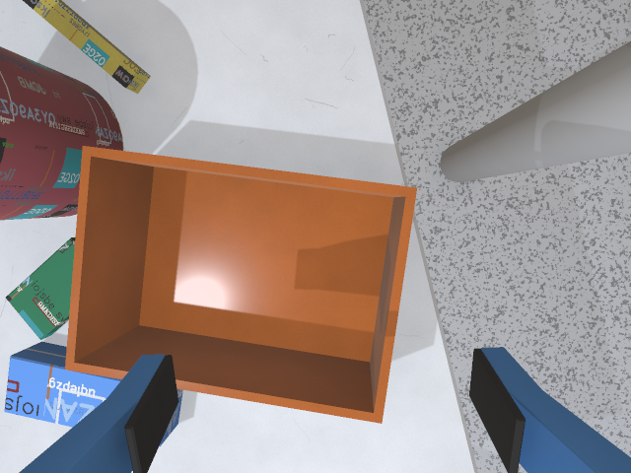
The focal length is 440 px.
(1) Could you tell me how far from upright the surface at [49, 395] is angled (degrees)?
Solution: 90
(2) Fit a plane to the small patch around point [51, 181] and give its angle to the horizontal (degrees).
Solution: 90
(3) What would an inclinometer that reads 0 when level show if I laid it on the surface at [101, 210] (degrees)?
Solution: 90
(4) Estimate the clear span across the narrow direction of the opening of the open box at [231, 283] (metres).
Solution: 0.086
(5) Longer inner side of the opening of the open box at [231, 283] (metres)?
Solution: 0.125
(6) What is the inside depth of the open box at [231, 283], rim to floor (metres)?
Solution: 0.055
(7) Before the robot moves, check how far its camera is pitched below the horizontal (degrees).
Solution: 83
